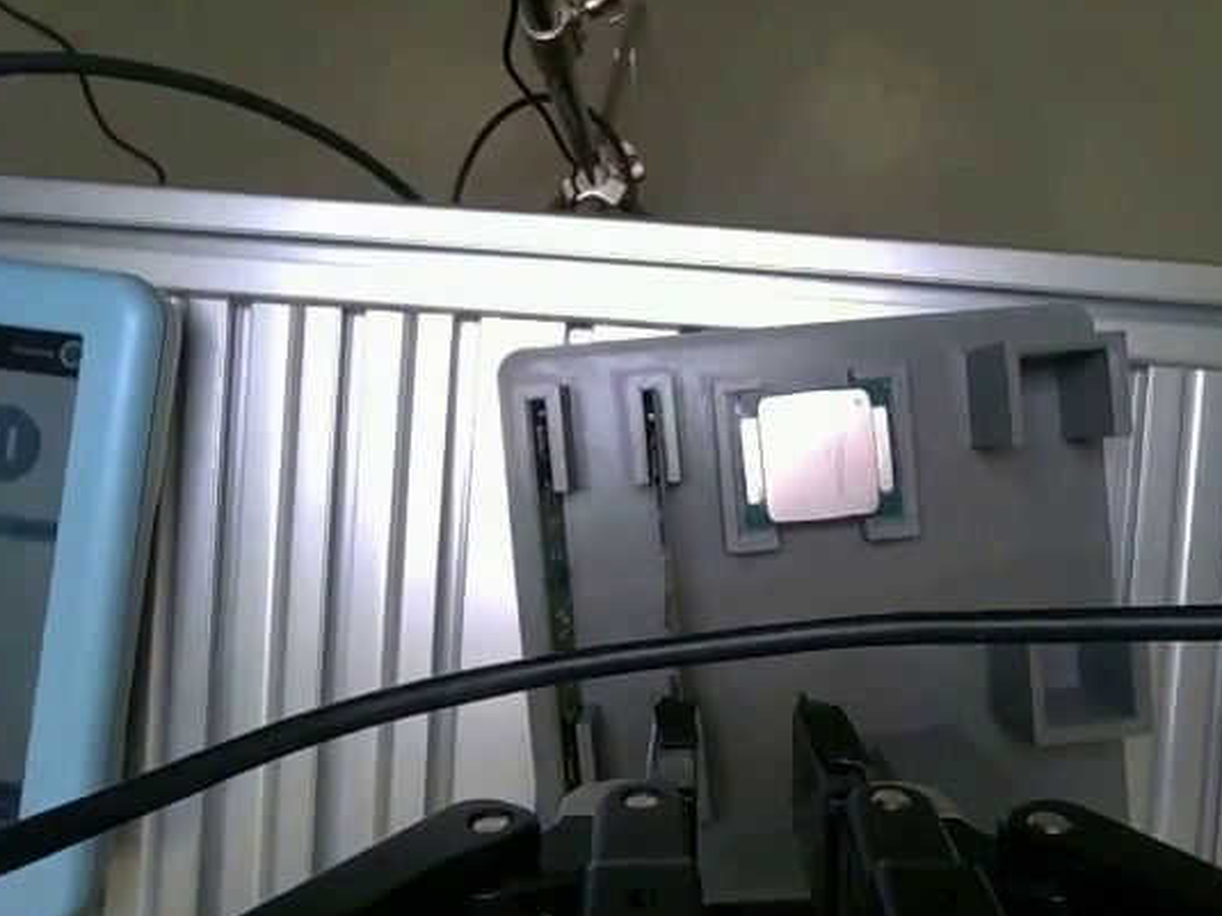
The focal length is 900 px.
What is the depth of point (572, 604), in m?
0.310
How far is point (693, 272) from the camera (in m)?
0.319
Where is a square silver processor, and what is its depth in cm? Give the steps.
Position in the image: (812, 467)
Edges: (745, 462), (886, 449)
Size in pixels = sqrt((886 - 745)^2 + (462 - 449)^2) = 142 px
Physical size: about 4.8 cm
Distance from the camera = focal length * physical size / size in pixels = 900 * 4.8 / 142 = 30.4 cm
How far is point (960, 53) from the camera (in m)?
1.164
